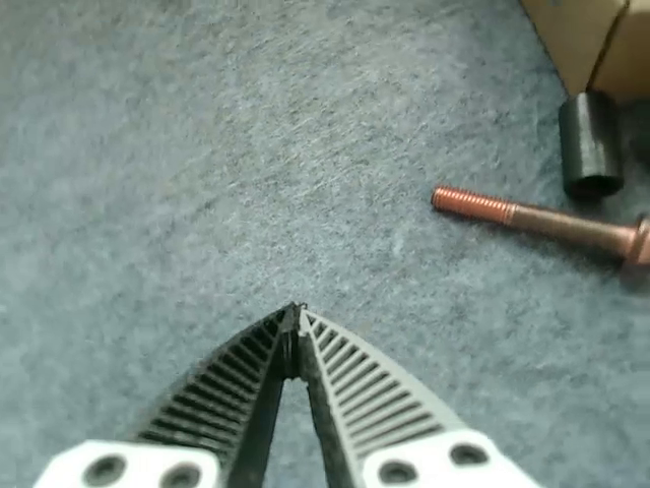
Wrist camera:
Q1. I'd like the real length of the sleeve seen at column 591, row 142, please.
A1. 4 centimetres

